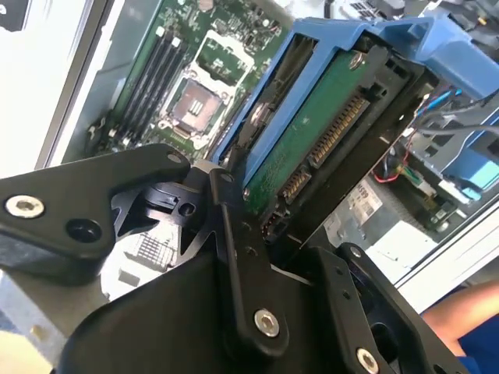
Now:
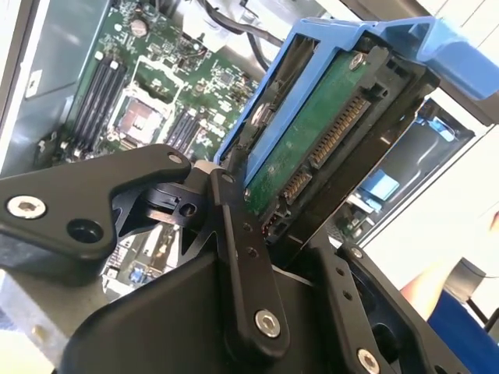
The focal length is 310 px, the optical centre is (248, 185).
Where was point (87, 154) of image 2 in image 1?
[137, 143]
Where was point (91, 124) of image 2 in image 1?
[142, 109]
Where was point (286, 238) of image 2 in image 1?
moved
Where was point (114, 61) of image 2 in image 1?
[176, 39]
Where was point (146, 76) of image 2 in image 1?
[208, 56]
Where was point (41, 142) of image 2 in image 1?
[92, 129]
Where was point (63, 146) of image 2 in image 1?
[111, 133]
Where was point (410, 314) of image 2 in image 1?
on the gripper
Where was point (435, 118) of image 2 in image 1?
out of view
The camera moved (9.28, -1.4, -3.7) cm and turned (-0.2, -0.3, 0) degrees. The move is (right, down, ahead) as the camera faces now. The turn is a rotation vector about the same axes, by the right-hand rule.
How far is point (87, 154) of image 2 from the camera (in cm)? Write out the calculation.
In image 1: (137, 143)
Lens distortion: small
Without the rotation = (137, 143) rotated by (0.2, 0.3, 0) degrees = (139, 142)
Parallax in x = 139 - 87 = 52 px
Pixels from centre = 139 - 248 = -109 px
Depth = (focal length · move right - pixels from centre · move ahead) / parallax = (310 · 9.28 - (-109) · (-3.7)) / 52 = (2876.8 - 403.3) / 52 = 2473.5 / 52 = 47.6 cm
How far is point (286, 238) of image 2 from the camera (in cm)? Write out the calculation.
In image 1: it moved, so can't triangulate
Depth ≈ 10.9 cm
